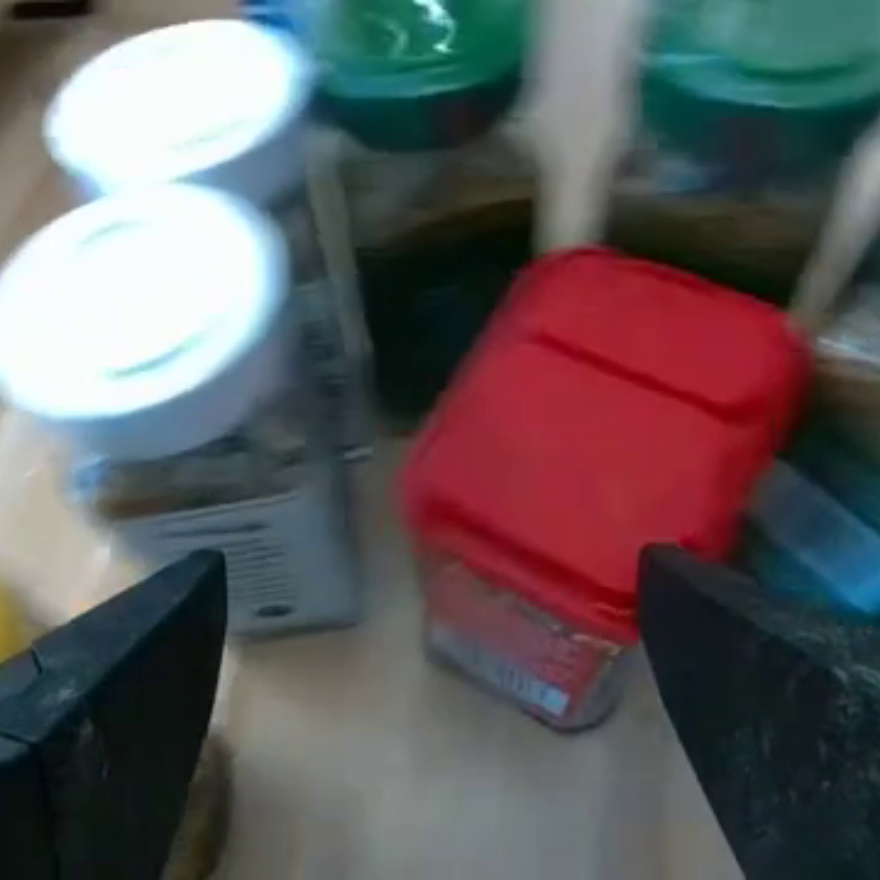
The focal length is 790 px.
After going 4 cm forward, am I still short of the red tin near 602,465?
Nope
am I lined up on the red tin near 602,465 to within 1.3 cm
Nope
